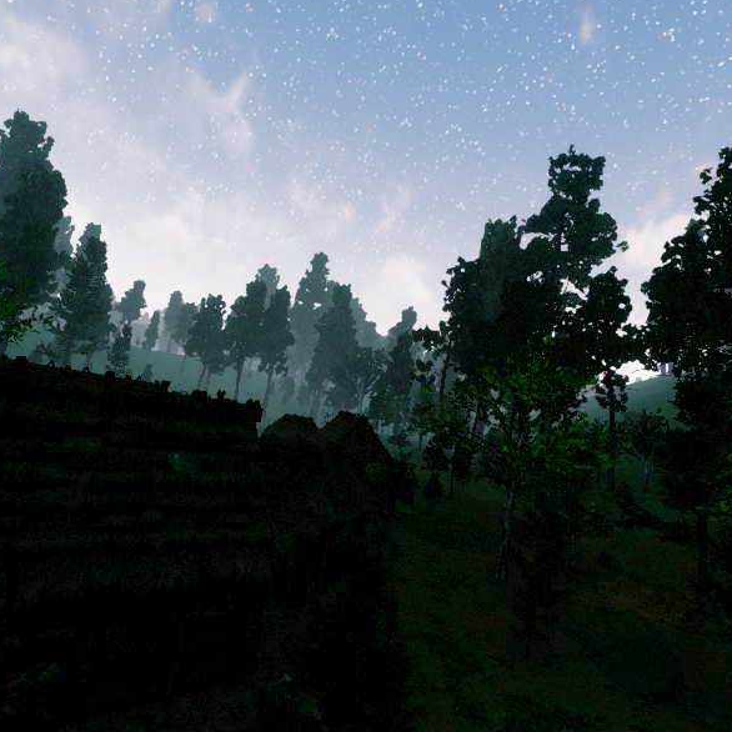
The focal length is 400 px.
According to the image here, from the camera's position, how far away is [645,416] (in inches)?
1881

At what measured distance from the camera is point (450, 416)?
25.4m

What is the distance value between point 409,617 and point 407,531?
39.6 ft

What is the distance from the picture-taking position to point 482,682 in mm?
13911

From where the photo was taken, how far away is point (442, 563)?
24875 mm

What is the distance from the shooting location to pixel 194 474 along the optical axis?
12.5 metres

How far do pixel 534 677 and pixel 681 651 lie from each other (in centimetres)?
862

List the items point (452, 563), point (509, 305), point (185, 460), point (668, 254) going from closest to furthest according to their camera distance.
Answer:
point (185, 460) < point (452, 563) < point (668, 254) < point (509, 305)

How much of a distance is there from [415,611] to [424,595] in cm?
227

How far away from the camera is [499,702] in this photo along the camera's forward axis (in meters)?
13.0

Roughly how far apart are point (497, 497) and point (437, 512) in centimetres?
1704

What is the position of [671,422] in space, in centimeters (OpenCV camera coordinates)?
(5676, 1074, 7415)

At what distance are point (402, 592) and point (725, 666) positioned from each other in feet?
46.6

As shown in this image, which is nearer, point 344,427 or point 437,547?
point 437,547

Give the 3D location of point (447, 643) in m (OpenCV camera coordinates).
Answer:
(3.33, 11.37, 16.10)

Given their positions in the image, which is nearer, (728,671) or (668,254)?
(728,671)

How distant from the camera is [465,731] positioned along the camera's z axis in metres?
11.6

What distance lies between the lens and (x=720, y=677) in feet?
54.0

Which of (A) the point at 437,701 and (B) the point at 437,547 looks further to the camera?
(B) the point at 437,547

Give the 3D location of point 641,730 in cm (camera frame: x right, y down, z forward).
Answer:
(891, 1181, 1273)

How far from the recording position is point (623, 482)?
37.8 meters

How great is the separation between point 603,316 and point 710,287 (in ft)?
40.0

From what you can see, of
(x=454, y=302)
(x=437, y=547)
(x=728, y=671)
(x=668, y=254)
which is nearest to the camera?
(x=728, y=671)
